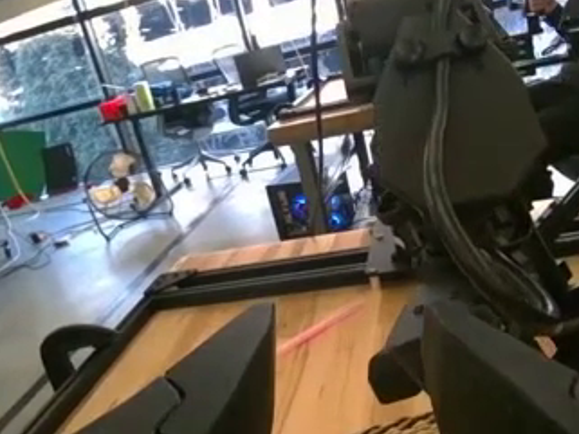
Now find how far the surface at (x=130, y=18) is from the surface at (x=372, y=346).
[1] 6.91 meters
[2] 4.38 meters
[3] 10.88 meters

[2]

Guess how far the surface at (x=372, y=346) is from the lens.
[1] 0.30 meters
[2] 0.59 meters

[2]

depth from camera for the surface at (x=174, y=328)
[1] 1.12 meters
[2] 0.73 meters
[3] 0.48 meters
[4] 0.31 meters

[2]

Which one is more distant from the lens: the surface at (x=49, y=227) or the surface at (x=529, y=406)?
[1] the surface at (x=49, y=227)
[2] the surface at (x=529, y=406)

[1]

